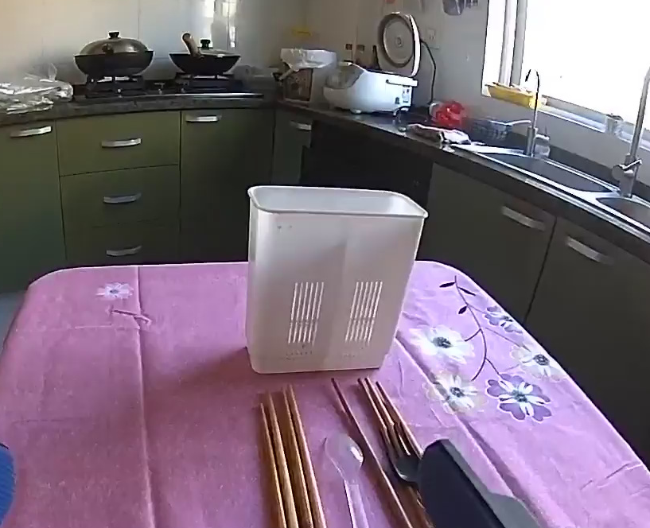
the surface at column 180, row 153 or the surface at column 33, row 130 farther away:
the surface at column 180, row 153
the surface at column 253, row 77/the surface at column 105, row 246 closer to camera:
the surface at column 105, row 246
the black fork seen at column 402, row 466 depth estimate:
13.5 inches
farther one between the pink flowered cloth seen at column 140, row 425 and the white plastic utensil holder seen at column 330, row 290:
the white plastic utensil holder
